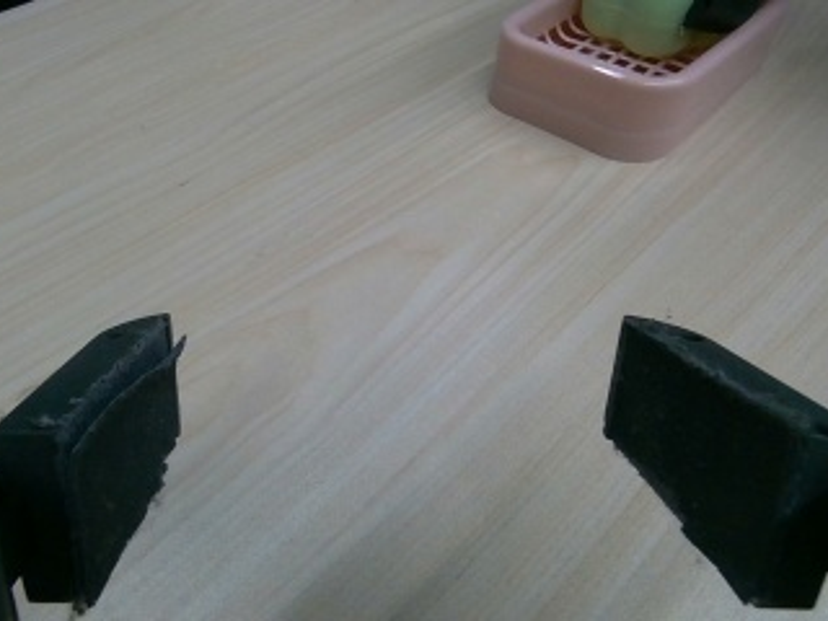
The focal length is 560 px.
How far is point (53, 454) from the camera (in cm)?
6.4
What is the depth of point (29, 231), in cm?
23.2
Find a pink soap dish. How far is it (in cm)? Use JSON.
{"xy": [624, 102], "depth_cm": 21.7}
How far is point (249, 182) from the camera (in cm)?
24.0
